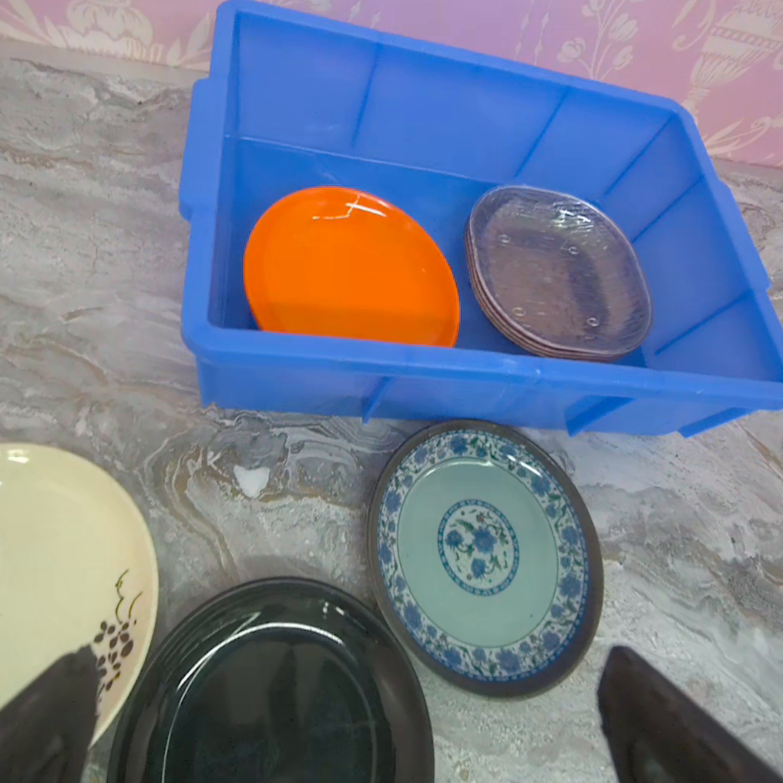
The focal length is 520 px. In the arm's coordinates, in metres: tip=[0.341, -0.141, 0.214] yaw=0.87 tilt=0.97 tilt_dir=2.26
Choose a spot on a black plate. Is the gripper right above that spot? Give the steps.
Black plate: pixel (273, 724)
Going straight down, the gripper lands at: (251, 669)
Error right in the image ~ 0.014 m
Error up in the image ~ -0.022 m
Image right, in the arm's axes = (cos(yaw), sin(yaw)) = (cos(0.87), sin(0.87)) = (0.645, 0.764)
Image up, in the arm's axes = (-sin(yaw), cos(yaw)) = (-0.764, 0.645)
Move = error right * image right + error up * image up = 0.014 * (0.645, 0.764) + (-0.022) * (-0.764, 0.645) = (0.026, -0.003) m
New position = tip + move = (0.341, -0.141) + (0.026, -0.003) = (0.367, -0.144) m
Distance to move = sqrt(0.026**2 + (-0.003)**2) = 0.026 m
Lined up (within 0.02 m)? 0.026 >= 0.02, so no
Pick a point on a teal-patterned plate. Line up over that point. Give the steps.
Teal-patterned plate: pixel (485, 550)
Going straight down, the gripper lands at: (251, 669)
Error right in the image ~ 0.139 m
Error up in the image ~ 0.061 m
Image right, in the arm's axes = (cos(yaw), sin(yaw)) = (cos(0.87), sin(0.87)) = (0.645, 0.764)
Image up, in the arm's axes = (-sin(yaw), cos(yaw)) = (-0.764, 0.645)
Move = error right * image right + error up * image up = 0.139 * (0.645, 0.764) + 0.061 * (-0.764, 0.645) = (0.043, 0.146) m
New position = tip + move = (0.341, -0.141) + (0.043, 0.146) = (0.384, 0.005) m
Distance to move = sqrt(0.043**2 + 0.146**2) = 0.152 m
Lined up before moving (within 0.02 m)? 0.152 >= 0.02, so no
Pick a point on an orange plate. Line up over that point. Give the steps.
Orange plate: pixel (346, 267)
Going straight down, the gripper lands at: (251, 669)
Error right in the image ~ 0.045 m
Error up in the image ~ 0.233 m
Image right, in the arm's axes = (cos(yaw), sin(yaw)) = (cos(0.87), sin(0.87)) = (0.645, 0.764)
Image up, in the arm's axes = (-sin(yaw), cos(yaw)) = (-0.764, 0.645)
Move = error right * image right + error up * image up = 0.045 * (0.645, 0.764) + 0.233 * (-0.764, 0.645) = (-0.149, 0.185) m
New position = tip + move = (0.341, -0.141) + (-0.149, 0.185) = (0.192, 0.044) m
Distance to move = sqrt((-0.149)**2 + 0.185**2) = 0.238 m
Lined up before moving (within 0.02 m)? 0.238 >= 0.02, so no
